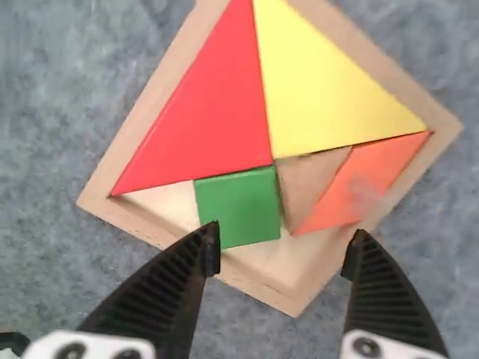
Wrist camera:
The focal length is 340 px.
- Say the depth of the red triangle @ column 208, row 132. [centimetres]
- 15.0 centimetres
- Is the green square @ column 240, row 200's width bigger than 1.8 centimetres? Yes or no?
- yes
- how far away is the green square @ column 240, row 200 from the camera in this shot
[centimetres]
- 16.1 centimetres
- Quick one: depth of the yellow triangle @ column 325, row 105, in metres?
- 0.154 metres
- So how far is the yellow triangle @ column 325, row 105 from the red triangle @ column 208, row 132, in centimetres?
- 5.4 centimetres
